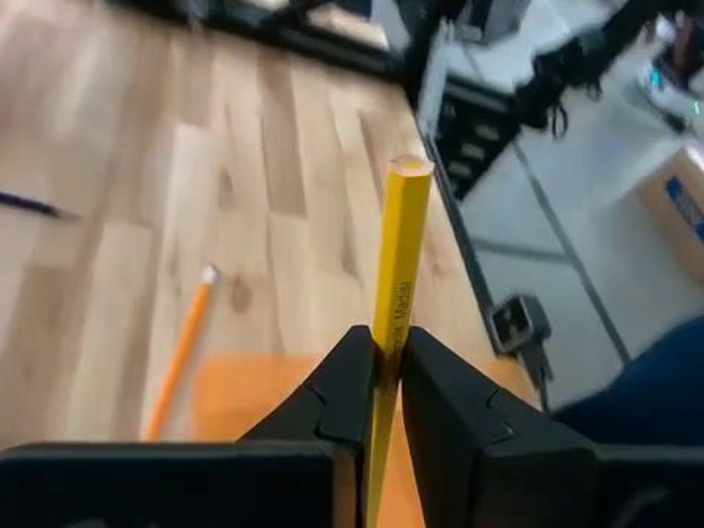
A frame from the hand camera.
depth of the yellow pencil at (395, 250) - 3.3 inches
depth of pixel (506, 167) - 101.9 inches
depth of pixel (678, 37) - 160.5 inches
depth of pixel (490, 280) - 76.6 inches
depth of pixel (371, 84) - 27.8 inches
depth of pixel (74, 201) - 15.0 inches
